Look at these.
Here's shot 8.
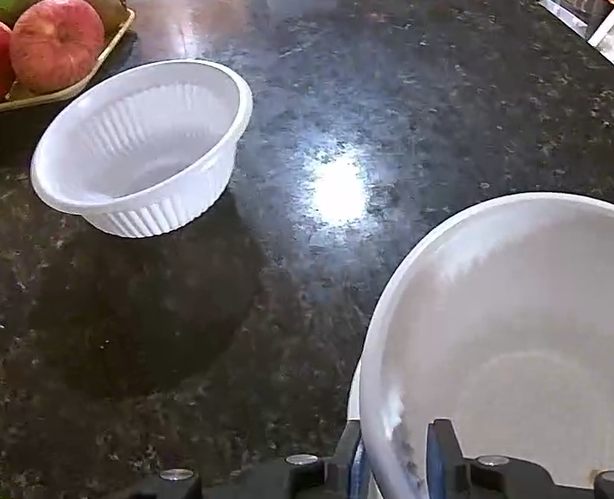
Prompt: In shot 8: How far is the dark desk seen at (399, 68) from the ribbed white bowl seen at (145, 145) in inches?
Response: 7.7

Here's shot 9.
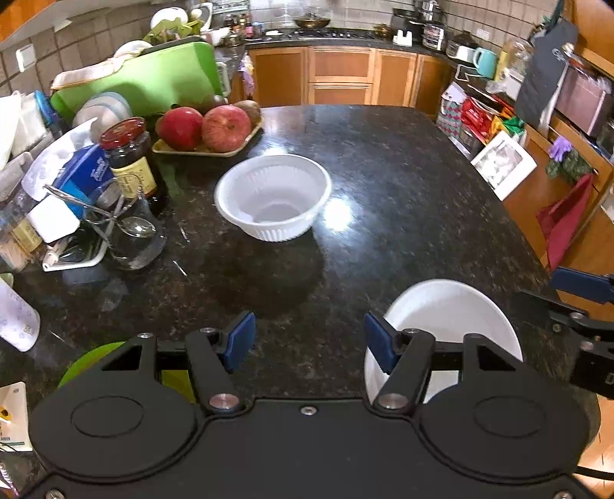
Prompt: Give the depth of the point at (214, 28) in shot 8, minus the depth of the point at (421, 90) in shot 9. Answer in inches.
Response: -73.5

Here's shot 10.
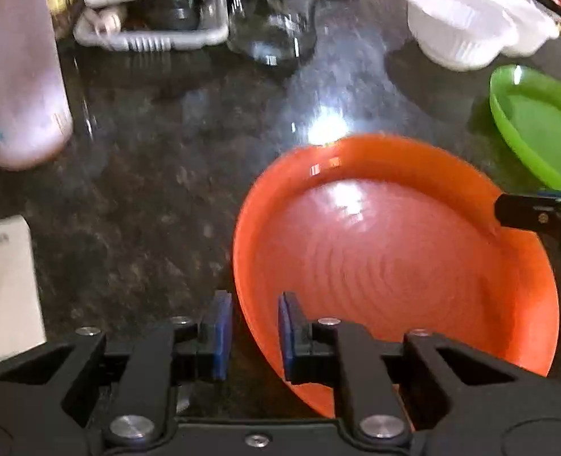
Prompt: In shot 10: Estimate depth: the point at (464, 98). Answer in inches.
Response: 14.1

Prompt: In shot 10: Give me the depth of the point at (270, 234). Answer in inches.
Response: 8.7

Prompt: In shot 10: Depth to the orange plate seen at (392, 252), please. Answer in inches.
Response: 8.8

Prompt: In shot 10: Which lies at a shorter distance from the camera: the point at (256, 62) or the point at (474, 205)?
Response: point at (474, 205)

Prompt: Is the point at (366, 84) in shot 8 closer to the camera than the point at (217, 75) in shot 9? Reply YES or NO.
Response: YES

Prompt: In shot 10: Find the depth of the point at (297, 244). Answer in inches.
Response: 8.7

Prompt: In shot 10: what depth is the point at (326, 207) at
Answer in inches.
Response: 9.4

